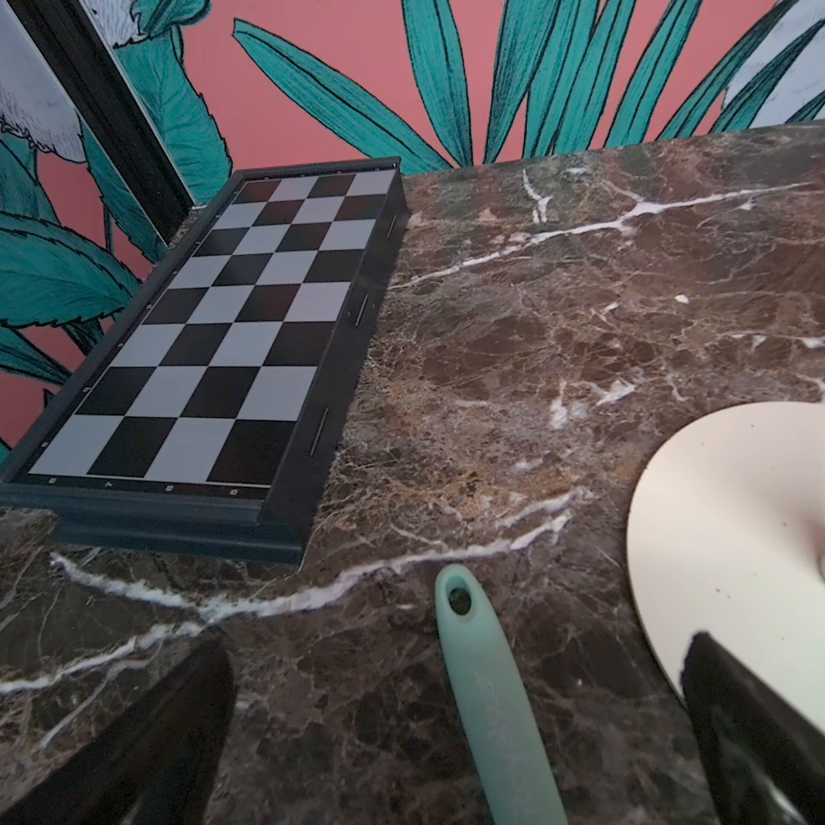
Centering the tool tip on the chessboard seen at 197,414 calls for a sideways translation of 0.11 m to the left.
The gap from the gripper tips to the handle seen at 499,726 is around 0.06 m.
From where the picture was taken, the chessboard seen at 197,414 is about 0.20 m away.
